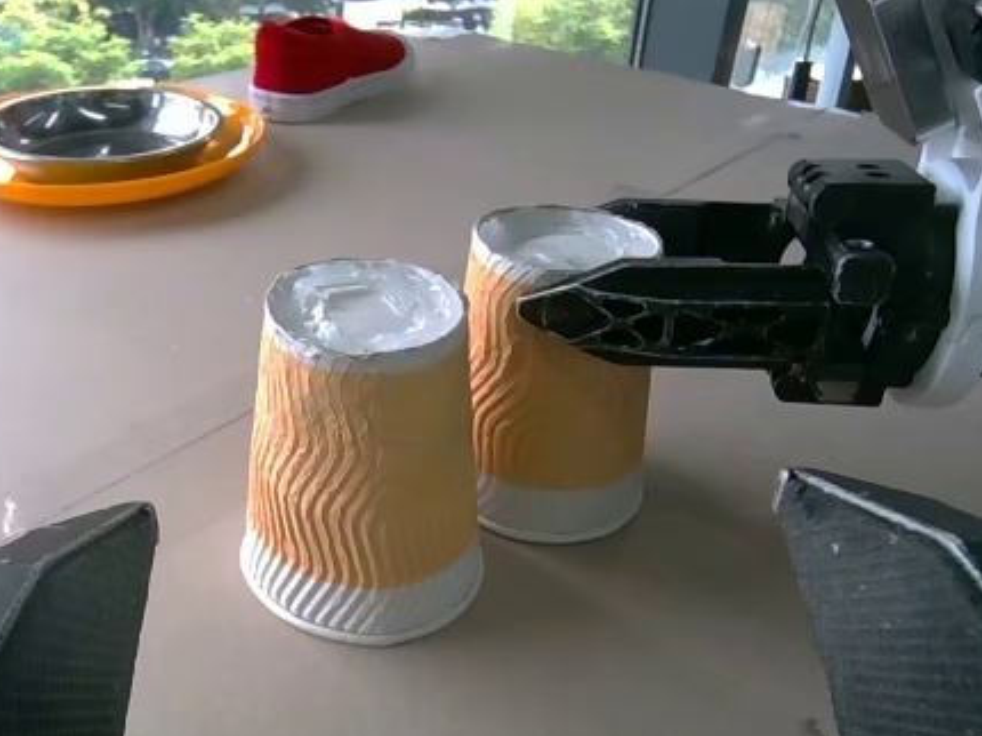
The real width of the cup at (364, 554) is roughly 6.1 cm.
The estimated length of the cup at (364, 554) is 10.7 cm.
